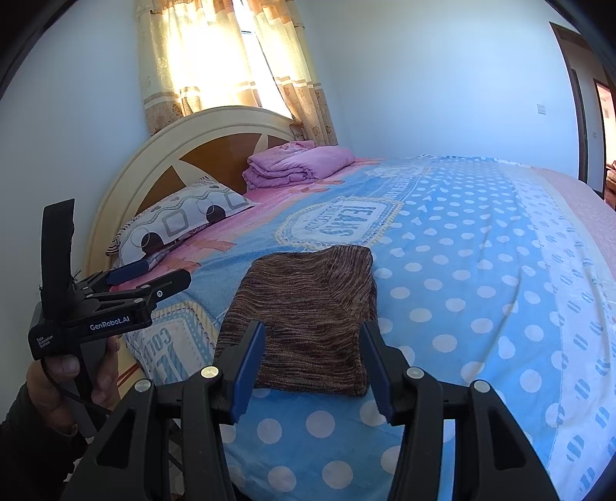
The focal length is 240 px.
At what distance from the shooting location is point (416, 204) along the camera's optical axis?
0.590 m

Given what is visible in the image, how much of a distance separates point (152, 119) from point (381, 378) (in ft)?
4.263

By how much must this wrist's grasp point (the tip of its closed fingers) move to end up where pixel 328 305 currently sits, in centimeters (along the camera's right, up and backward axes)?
(2.2, -1.3, -17.1)

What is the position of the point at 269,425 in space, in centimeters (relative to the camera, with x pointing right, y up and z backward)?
(-4.4, -17.0, -20.8)

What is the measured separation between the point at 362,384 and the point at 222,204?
2.661 feet

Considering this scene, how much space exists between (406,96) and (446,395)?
8.095ft

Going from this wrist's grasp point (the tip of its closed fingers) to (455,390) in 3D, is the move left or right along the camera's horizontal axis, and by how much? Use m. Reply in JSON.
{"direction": "right", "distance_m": 0.050}

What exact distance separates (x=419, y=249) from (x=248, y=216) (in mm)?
598

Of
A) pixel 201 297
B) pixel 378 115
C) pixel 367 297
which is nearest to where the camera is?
pixel 367 297

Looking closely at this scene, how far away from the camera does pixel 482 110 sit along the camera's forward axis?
1.322 metres

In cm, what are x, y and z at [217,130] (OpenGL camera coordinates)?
(-50.5, 73.4, -105.1)

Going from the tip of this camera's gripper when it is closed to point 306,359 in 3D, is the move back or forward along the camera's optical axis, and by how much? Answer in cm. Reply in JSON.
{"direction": "forward", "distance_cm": 12.1}

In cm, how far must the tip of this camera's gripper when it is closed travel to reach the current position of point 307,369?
13.4

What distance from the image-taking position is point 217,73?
38.36 inches

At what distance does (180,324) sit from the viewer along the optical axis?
1.189ft

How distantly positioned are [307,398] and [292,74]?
1.852 meters

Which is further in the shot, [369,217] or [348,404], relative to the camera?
[369,217]

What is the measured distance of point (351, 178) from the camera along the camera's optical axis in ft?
3.196

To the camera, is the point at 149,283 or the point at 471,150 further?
the point at 471,150

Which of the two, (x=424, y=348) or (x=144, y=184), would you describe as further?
(x=144, y=184)

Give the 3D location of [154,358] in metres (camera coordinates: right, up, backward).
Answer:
(-0.257, -0.152, -0.304)

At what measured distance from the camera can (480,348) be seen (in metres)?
0.201

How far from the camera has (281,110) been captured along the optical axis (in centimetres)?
134.8

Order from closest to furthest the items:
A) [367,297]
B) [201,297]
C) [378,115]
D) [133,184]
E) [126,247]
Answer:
[367,297] → [201,297] → [126,247] → [133,184] → [378,115]

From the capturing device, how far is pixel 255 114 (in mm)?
1215

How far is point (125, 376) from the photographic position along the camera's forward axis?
322mm

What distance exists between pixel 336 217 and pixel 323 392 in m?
0.488
